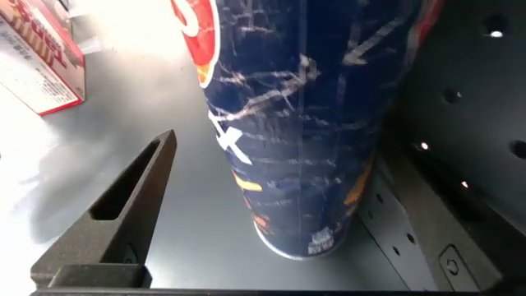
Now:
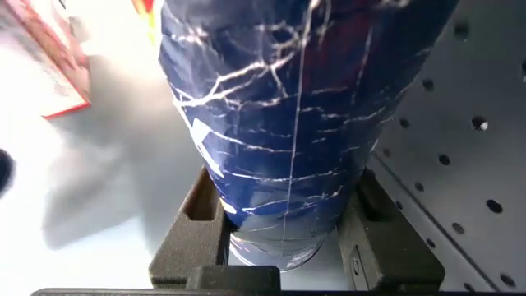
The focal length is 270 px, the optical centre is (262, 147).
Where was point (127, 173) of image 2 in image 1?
[116, 166]
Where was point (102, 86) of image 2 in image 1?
[96, 84]
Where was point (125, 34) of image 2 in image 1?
[120, 33]
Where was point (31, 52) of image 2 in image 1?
[18, 49]
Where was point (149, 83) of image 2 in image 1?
[142, 79]
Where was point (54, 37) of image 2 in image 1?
[46, 35]
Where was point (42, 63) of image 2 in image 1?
[30, 60]
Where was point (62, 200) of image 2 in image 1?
[53, 194]
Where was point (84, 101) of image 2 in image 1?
[77, 98]
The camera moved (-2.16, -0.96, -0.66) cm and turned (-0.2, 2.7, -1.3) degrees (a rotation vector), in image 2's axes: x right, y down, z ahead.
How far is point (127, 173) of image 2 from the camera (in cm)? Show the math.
Match in image 1: (116, 166)
Lens distortion: small
Corrected for the turn = (116, 166) rotated by (0.2, -2.7, 1.3) degrees = (99, 162)
Disparity in x = 99 - 127 = -28 px
Pixels from centre = 99 - 262 = -163 px
Depth = (focal length * move right - pixels from centre * move ahead) / disparity = (270 * (-2.16) - (-163) * (-0.66)) / (-28) = (-583.2 - 107.58) / (-28) = -690.78 / (-28) = 24.7 cm
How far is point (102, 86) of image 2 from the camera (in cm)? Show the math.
Match in image 1: (96, 84)
Lens distortion: small
Corrected for the turn = (96, 84) rotated by (0.2, -2.7, 1.3) degrees = (79, 77)
Disparity in x = 79 - 102 = -23 px
Pixels from centre = 79 - 262 = -183 px
Depth = (focal length * move right - pixels from centre * move ahead) / disparity = (270 * (-2.16) - (-183) * (-0.66)) / (-23) = (-583.2 - 120.78) / (-23) = -703.98 / (-23) = 30.6 cm
